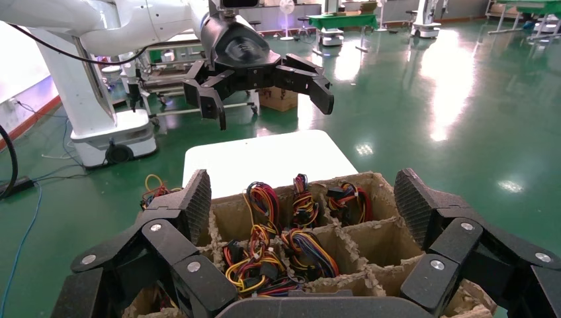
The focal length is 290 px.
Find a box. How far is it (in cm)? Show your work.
Position in the image: (277, 99)
Edge pixels: (258, 94), (297, 104)
Apparent size = sqrt((297 - 258)**2 + (104 - 94)**2) = 40 px
Actual size ~ 47.8 cm
Distance from the camera = focal length * actual size / apparent size = 290 * 47.8 / 40 = 346.6 cm
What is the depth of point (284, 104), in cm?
334.3
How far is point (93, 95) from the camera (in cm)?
216.4
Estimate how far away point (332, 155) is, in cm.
105.5
